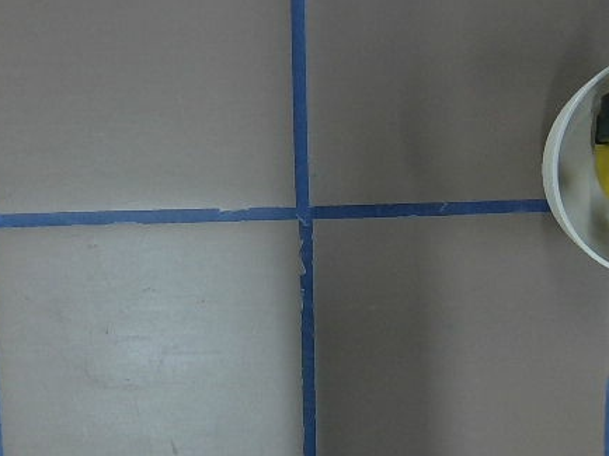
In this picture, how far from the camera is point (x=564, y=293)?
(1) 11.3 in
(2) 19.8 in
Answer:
2
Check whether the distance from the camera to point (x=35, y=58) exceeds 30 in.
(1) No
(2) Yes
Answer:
1
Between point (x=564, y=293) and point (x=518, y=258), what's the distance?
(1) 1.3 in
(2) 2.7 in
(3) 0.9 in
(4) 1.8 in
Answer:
4
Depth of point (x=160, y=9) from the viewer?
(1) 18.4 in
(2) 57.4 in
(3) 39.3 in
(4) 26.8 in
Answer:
1
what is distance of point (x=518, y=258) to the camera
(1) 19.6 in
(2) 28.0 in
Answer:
1
